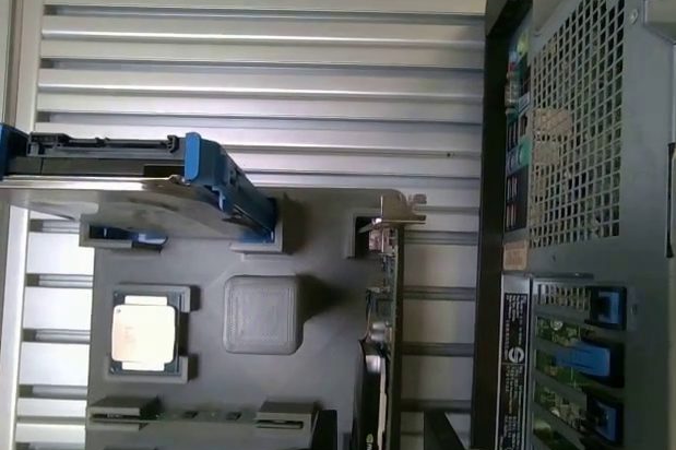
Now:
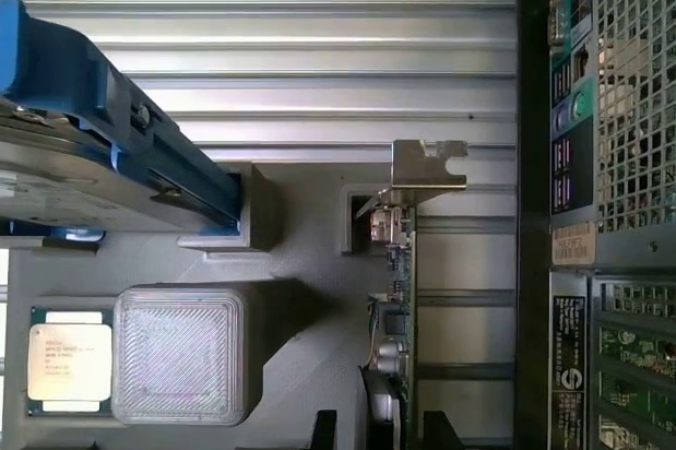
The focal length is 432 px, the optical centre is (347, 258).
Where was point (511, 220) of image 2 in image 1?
[475, 234]
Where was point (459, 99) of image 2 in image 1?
[439, 141]
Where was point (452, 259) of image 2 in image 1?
[431, 263]
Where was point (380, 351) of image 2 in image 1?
[373, 326]
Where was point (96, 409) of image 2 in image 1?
[162, 369]
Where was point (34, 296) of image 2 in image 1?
[114, 284]
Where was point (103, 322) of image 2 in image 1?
[167, 304]
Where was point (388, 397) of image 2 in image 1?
[377, 356]
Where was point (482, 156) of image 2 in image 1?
[456, 185]
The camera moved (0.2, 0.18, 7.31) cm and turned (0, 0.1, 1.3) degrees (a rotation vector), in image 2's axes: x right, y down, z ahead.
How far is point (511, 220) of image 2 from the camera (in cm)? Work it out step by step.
In image 1: (475, 234)
Lens distortion: small
Corrected for the turn = (475, 234) rotated by (0, -0.1, -1.3) degrees = (474, 231)
Shift in x = 474 - 511 = -37 px
Pixels from centre = 474 - 347 = 127 px
Depth = (focal length * move right - pixels from centre * move ahead) / shift = (432 * 0.2 - 127 * 7.31) / (-37) = (86.4 - 928.37) / (-37) = -841.97 / (-37) = 22.8 cm
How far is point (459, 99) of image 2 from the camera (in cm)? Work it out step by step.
In image 1: (439, 141)
Lens distortion: small
Corrected for the turn = (439, 141) rotated by (0, -0.1, -1.3) degrees = (436, 139)
Shift in y = 139 - 99 = 40 px
Pixels from centre = 139 - 258 = -119 px
Depth = (focal length * move down - pixels from centre * move ahead) / shift = (432 * 0.18 - (-119) * 7.31) / 40 = (77.76 - (-869.89)) / 40 = 947.65 / 40 = 23.7 cm
